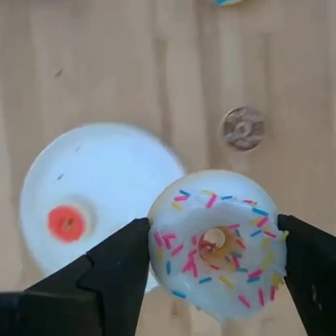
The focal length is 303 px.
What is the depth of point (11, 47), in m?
0.34
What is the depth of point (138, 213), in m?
0.34
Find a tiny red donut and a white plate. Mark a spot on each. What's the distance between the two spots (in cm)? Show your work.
Tiny red donut: at (66, 222), depth ≈ 33.0 cm
White plate: at (89, 177), depth ≈ 34.5 cm
Gap in the image plane ≈ 5.3 cm
Depth gap = 34.5 − 33.0 = 1.5 cm
Total distance = √(gap in the image plane² + depth gap²) = √(5.3² + 1.5²) = 5.5 cm
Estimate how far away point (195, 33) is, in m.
0.33
